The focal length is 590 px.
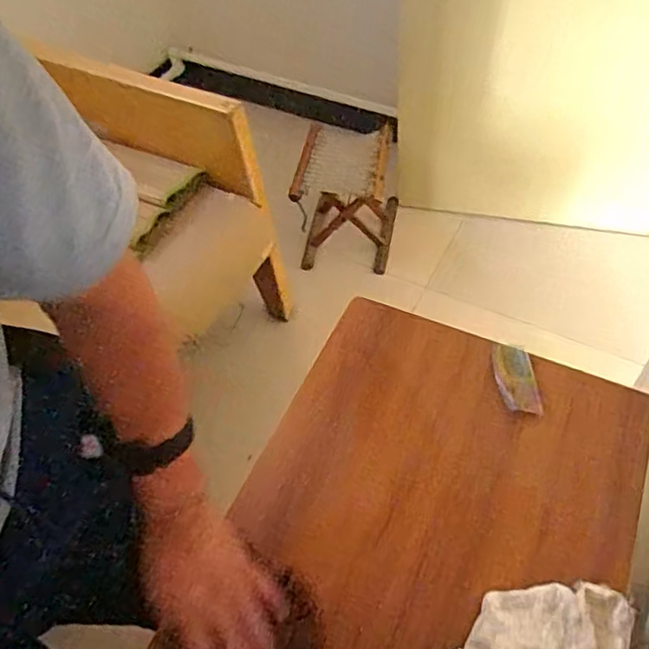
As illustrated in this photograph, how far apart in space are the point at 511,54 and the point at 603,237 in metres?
0.609

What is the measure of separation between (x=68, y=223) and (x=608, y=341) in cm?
148.2

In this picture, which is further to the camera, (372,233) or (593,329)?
(372,233)

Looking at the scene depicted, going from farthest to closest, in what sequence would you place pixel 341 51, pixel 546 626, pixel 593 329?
pixel 341 51 → pixel 593 329 → pixel 546 626

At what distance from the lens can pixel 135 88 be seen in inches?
44.22

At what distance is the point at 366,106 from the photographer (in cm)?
187.8

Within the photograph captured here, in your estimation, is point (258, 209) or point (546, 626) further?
point (258, 209)

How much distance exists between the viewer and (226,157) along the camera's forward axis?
3.830 feet

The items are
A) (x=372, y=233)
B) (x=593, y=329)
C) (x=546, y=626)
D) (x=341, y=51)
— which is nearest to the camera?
(x=546, y=626)

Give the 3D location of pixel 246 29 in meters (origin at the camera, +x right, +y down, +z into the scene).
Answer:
(-0.274, -1.024, 1.972)

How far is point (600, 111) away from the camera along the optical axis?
1.613 m

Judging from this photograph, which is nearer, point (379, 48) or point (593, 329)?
point (593, 329)

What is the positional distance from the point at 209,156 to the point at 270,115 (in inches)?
34.54

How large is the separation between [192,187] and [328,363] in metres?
0.626

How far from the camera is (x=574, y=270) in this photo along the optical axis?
1.670m

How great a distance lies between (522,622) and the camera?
1.843 feet

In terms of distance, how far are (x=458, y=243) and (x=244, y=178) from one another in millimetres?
790

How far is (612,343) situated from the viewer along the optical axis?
1.514 m

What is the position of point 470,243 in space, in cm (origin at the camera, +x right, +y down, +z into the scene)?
(44.2, -24.6, 175.1)

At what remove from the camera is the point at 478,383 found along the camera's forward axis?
0.727 m

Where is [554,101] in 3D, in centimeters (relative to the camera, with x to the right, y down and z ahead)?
(68.6, -66.2, 166.8)

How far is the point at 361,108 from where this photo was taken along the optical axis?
190.2cm

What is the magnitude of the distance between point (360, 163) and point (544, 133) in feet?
2.093
